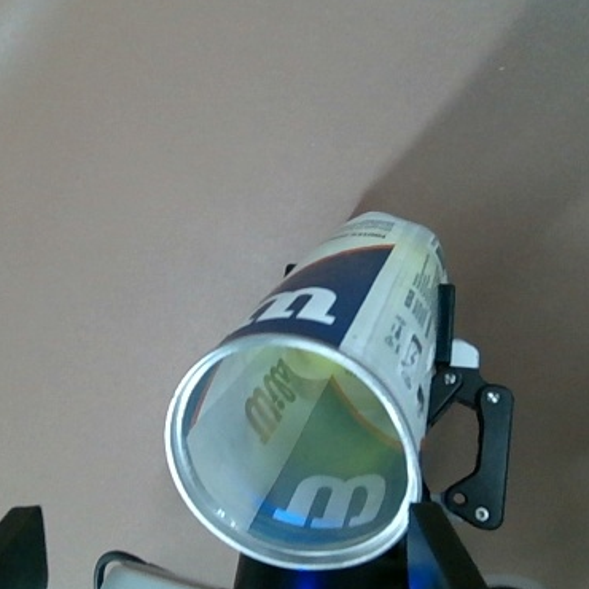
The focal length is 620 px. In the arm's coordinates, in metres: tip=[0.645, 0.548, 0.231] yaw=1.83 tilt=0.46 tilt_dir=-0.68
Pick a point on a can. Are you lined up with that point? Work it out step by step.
Can: at (298, 422)
Going straight down, the gripper lands at: (302, 396)
Gap right in the image: about 0.001 m
Gap up in the image: about -0.007 m
Image right, in the arm's axes = (cos(yaw), sin(yaw)) = (cos(1.83), sin(1.83)) = (-0.256, 0.967)
Image up, in the arm's axes = (-sin(yaw), cos(yaw)) = (-0.967, -0.256)
Move = gap right * image right + gap up * image up = 0.001 * (-0.256, 0.967) + (-0.007) * (-0.967, -0.256) = (0.007, 0.003) m
Target = tip + move = (0.645, 0.548) + (0.007, 0.003) = (0.652, 0.551) m
Distance to move = sqrt(0.007^2 + 0.003^2) = 0.008 m
Lined up (within 0.02 m)? 0.008 < 0.02, so yes
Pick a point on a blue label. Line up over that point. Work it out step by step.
Blue label: at (319, 300)
Going straight down, the gripper lands at: (302, 396)
Gap right in the image: about 0.009 m
Gap up in the image: about 0.043 m
Image right, in the arm's axes = (cos(yaw), sin(yaw)) = (cos(1.83), sin(1.83)) = (-0.256, 0.967)
Image up, in the arm's axes = (-sin(yaw), cos(yaw)) = (-0.967, -0.256)
Move = gap right * image right + gap up * image up = 0.009 * (-0.256, 0.967) + 0.043 * (-0.967, -0.256) = (-0.044, -0.002) m
Target = tip + move = (0.645, 0.548) + (-0.044, -0.002) = (0.601, 0.546) m
Distance to move = sqrt((-0.044)^2 + (-0.002)^2) = 0.044 m
Already lined up (within 0.02 m)? 0.044 >= 0.02, so no
